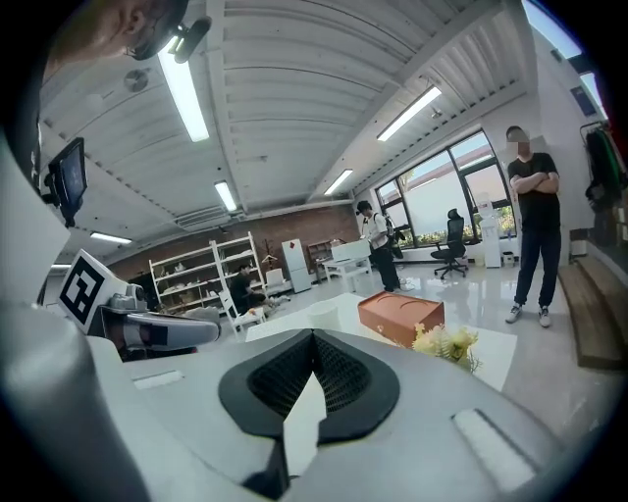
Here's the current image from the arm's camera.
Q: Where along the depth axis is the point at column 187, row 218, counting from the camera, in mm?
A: 2924 millimetres
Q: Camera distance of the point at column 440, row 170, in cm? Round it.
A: 249 centimetres
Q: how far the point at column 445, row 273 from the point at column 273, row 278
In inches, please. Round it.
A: 147 inches
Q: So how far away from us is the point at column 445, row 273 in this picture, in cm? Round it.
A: 208 centimetres
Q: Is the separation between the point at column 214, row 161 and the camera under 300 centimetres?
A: yes
